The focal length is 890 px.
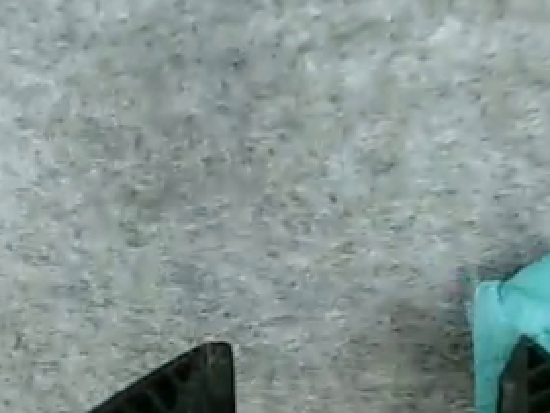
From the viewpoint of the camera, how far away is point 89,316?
170 mm

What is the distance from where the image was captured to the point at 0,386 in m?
0.187

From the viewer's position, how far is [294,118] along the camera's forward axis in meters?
0.139

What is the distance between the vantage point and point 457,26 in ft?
0.412

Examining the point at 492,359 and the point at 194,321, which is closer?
the point at 492,359

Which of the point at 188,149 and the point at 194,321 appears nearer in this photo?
the point at 188,149

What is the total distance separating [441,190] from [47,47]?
6.6cm

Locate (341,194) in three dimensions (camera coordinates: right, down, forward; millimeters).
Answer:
(11, -2, 144)

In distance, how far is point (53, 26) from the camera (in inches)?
5.46

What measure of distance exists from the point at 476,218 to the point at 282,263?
0.112ft

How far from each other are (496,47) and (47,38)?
2.68 inches

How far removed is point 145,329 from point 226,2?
0.068 m

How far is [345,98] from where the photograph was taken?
0.135 meters

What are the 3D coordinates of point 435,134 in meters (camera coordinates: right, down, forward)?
(0.024, -0.011, 0.135)

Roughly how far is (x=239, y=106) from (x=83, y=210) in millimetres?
37

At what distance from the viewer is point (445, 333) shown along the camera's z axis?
155mm

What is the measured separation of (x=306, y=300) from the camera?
6.20 inches

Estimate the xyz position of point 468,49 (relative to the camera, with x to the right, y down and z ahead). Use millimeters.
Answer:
(27, -22, 127)

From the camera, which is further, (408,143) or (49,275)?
(49,275)

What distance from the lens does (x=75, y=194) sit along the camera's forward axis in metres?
0.155
